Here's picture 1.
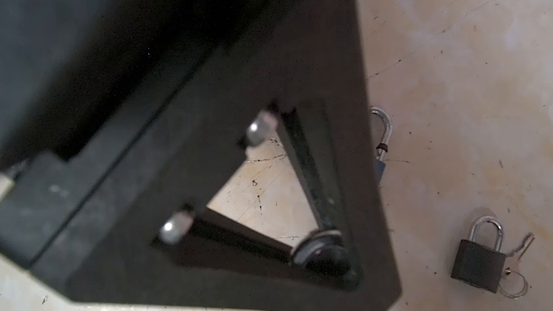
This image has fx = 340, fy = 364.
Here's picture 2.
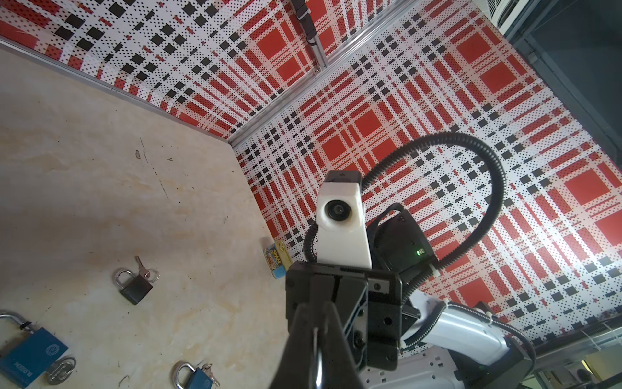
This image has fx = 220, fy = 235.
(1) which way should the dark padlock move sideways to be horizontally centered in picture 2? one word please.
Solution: right
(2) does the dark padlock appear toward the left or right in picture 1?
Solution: right
